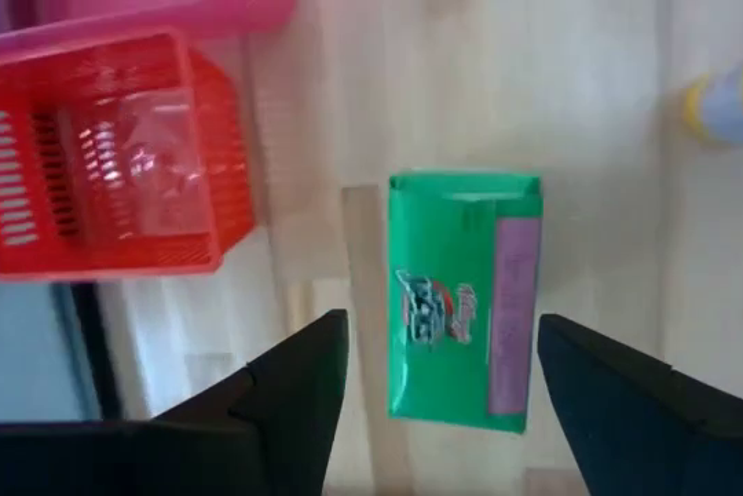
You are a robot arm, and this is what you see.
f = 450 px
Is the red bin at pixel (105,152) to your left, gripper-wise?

Yes

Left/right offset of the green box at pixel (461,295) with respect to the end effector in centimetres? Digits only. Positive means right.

0.5

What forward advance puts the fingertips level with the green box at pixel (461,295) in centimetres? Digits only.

1.1

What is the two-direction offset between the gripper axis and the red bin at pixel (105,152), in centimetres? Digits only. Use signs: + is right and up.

[-19.8, 2.0]

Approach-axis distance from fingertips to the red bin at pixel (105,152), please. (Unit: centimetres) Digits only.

18.4

